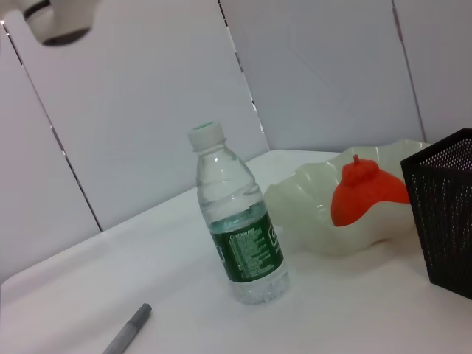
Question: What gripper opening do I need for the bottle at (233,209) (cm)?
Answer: 5.7

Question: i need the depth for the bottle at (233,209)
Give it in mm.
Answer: 398

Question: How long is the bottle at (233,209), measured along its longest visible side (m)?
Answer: 0.176

